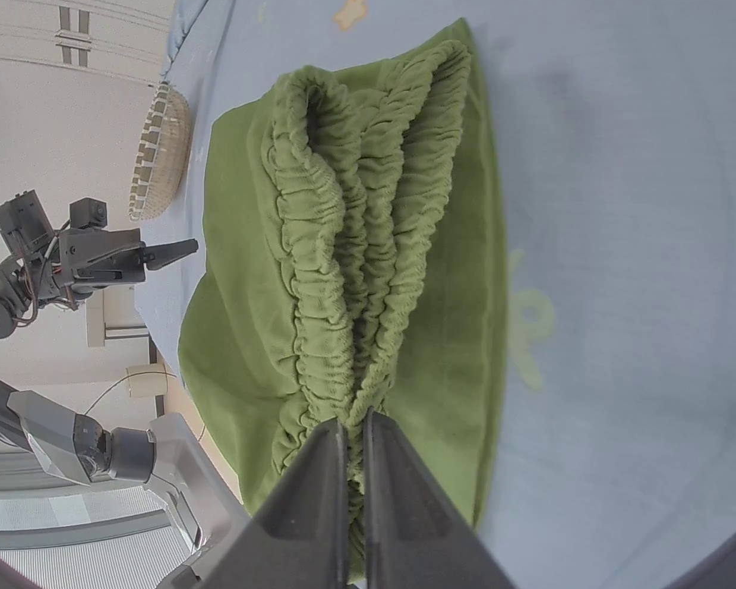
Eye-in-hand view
Question: Depth reading at pixel (324,25) (mm)?
Answer: 194 millimetres

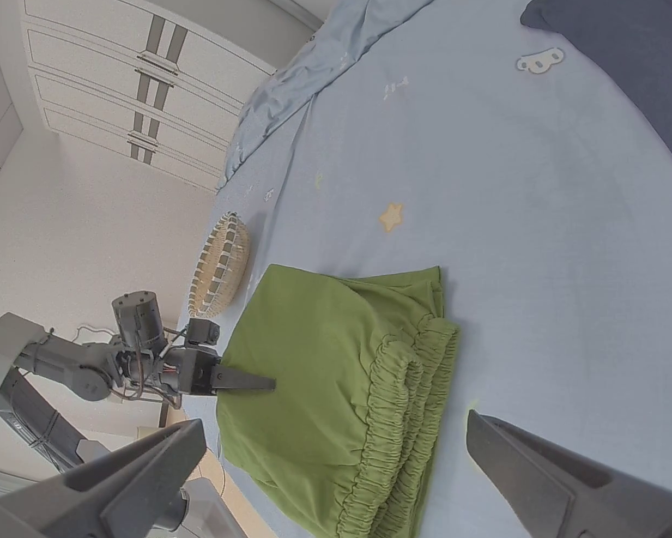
Question: Depth reading at pixel (131,287) (mm)?
Answer: 2715 millimetres

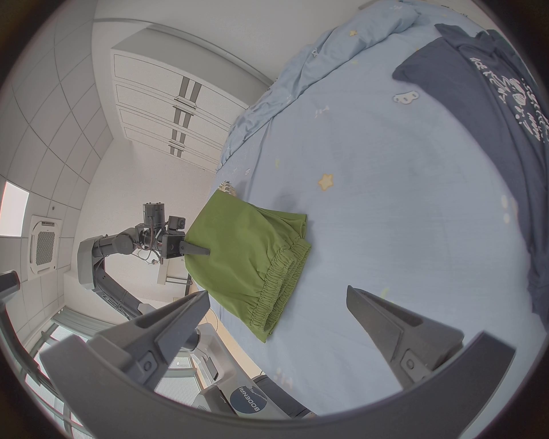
Question: Depth reading at pixel (161,156) (mm)?
Answer: 2071 millimetres

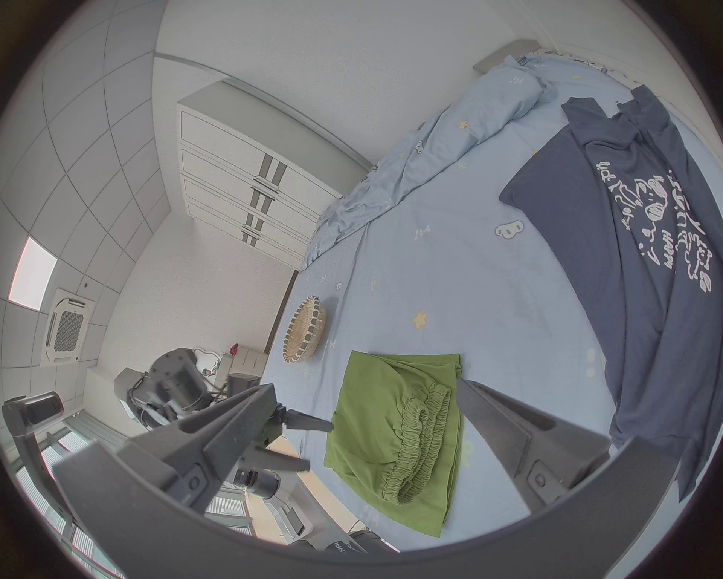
Question: Depth reading at pixel (285,123) (mm)?
Answer: 1217 millimetres

